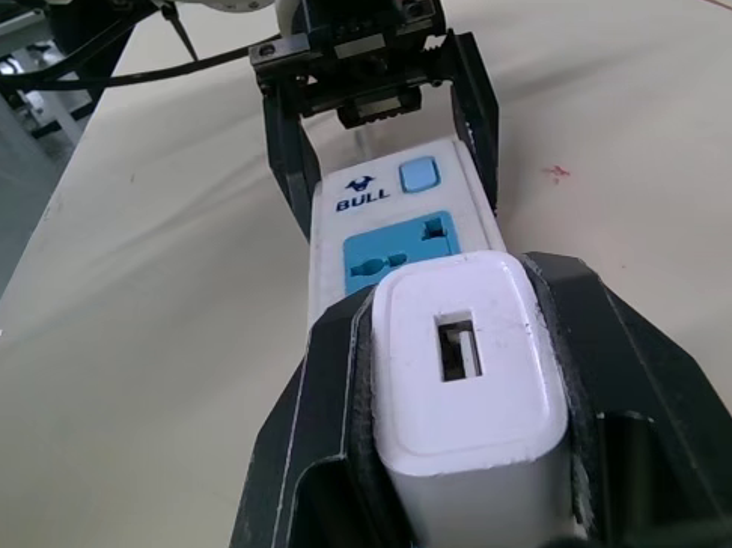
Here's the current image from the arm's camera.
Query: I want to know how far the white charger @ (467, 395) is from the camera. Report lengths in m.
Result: 0.070 m.
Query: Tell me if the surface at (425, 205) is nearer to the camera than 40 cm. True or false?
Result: true
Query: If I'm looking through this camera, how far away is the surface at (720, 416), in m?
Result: Approximately 0.059 m.
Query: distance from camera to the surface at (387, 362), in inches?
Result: The surface at (387, 362) sits about 3.0 in away.
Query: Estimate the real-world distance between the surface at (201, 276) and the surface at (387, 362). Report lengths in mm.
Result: I'd say 197 mm.
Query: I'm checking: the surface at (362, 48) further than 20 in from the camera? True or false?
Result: false
